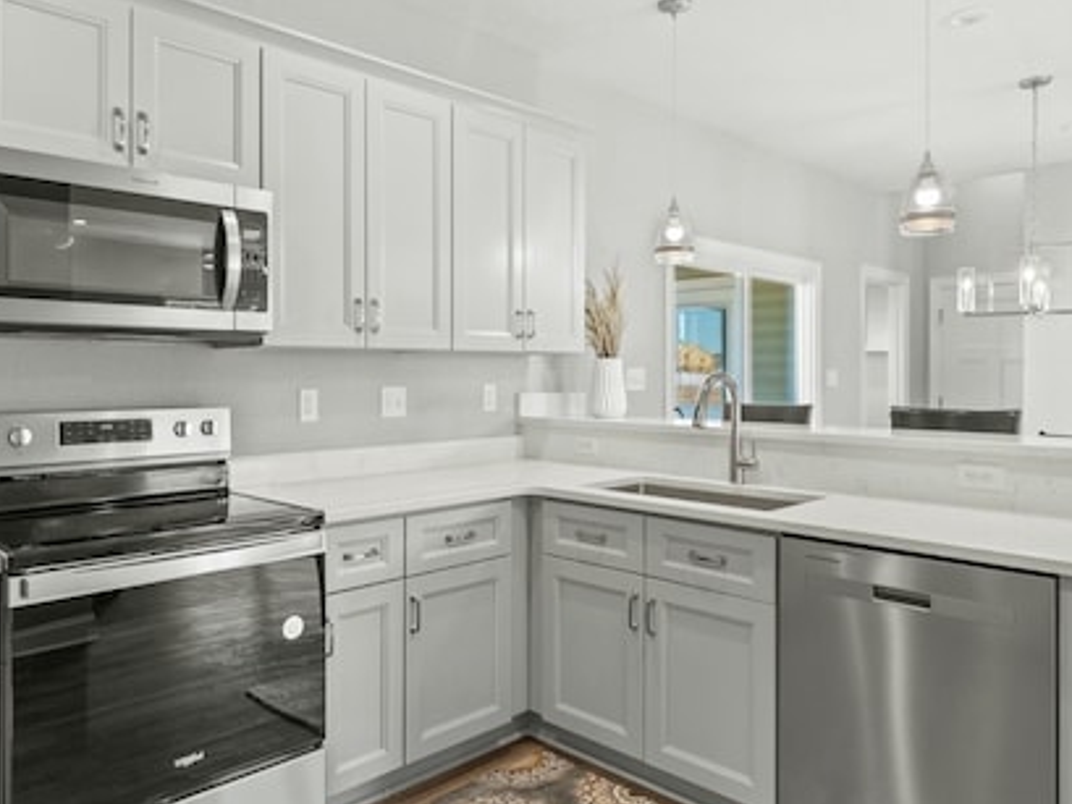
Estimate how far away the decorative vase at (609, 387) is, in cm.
392.6
